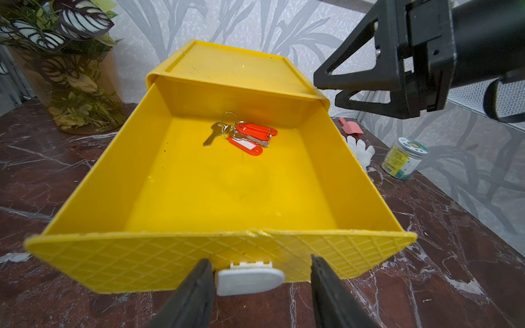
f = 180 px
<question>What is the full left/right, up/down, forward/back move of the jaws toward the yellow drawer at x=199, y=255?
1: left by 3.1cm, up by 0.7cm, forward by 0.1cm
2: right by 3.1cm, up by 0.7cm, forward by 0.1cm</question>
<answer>1</answer>
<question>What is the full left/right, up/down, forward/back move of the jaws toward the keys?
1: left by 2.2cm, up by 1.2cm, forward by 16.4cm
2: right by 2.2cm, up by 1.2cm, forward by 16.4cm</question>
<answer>1</answer>
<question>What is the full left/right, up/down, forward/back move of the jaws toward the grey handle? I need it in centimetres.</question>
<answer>left by 0.6cm, down by 1.1cm, forward by 0.1cm</answer>
